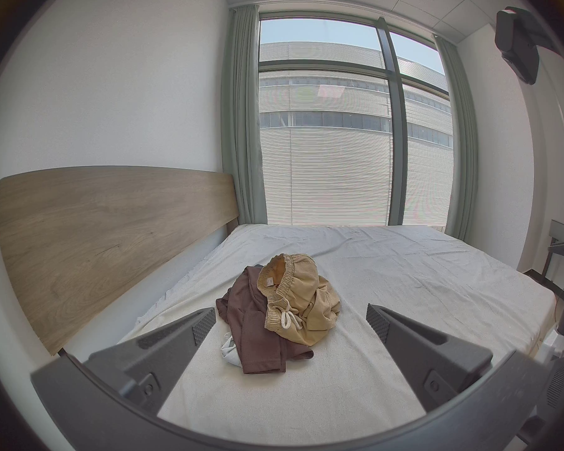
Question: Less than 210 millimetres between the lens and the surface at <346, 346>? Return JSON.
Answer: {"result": false}

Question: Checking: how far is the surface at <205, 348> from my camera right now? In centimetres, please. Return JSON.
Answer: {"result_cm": 33.4}

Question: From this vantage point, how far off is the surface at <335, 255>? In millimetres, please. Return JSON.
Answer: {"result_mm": 848}

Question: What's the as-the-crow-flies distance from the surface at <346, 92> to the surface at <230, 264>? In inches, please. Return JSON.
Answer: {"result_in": 73.4}

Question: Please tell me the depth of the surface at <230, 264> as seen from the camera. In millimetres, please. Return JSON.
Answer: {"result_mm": 772}

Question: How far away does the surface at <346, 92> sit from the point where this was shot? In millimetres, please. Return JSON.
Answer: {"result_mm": 1290}

